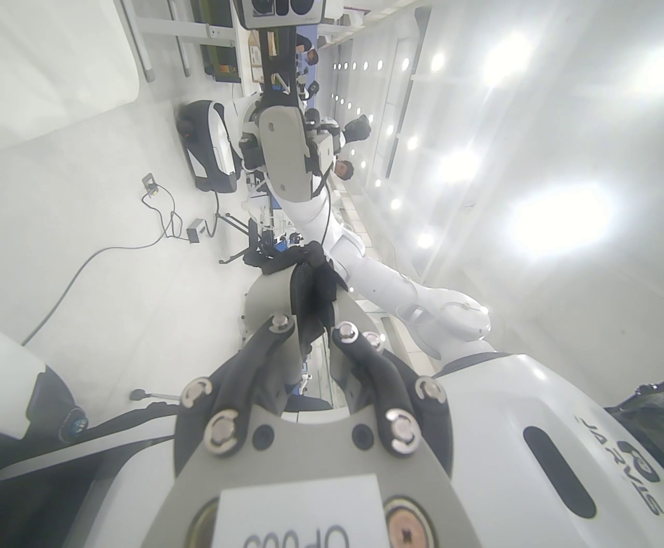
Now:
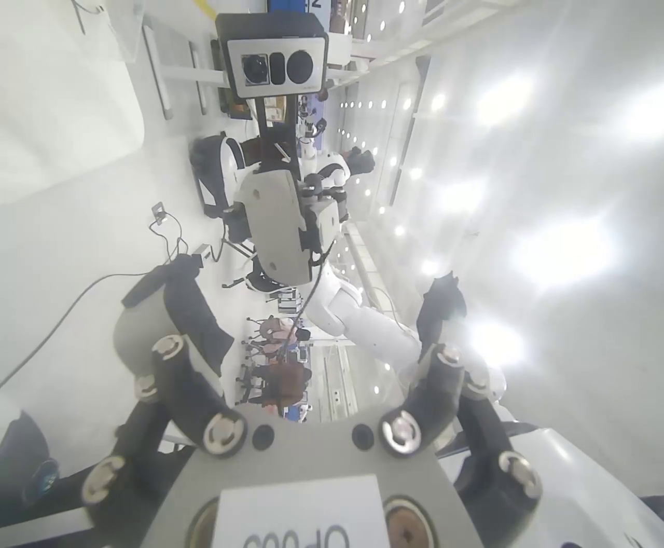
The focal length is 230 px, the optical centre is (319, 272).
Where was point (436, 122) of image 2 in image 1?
[435, 84]
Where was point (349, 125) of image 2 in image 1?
[343, 90]
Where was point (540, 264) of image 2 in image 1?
[534, 233]
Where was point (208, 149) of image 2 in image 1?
[195, 115]
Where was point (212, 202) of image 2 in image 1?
[203, 174]
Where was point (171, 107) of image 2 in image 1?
[152, 67]
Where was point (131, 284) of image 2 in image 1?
[129, 258]
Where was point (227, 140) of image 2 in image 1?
[214, 105]
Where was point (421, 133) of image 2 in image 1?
[419, 97]
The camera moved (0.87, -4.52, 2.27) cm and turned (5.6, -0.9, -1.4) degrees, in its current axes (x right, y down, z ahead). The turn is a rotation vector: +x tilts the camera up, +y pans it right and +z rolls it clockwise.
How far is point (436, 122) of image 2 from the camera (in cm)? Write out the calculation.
Match in image 1: (435, 84)
Lens distortion: small
With the camera's turn undone = (435, 84) rotated by (-5.6, 0.9, 1.4) degrees = (435, 120)
Parallax in y = 120 − 122 = -2 px, too small to triangulate
Depth by eye ≈ 481.1 cm
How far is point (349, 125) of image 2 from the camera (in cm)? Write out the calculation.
Match in image 1: (343, 90)
Lens distortion: small
With the camera's turn undone = (343, 90) rotated by (-5.6, 0.9, 1.4) degrees = (349, 124)
Parallax in y = 124 − 125 = -1 px, too small to triangulate
Depth by eye ≈ 651.9 cm
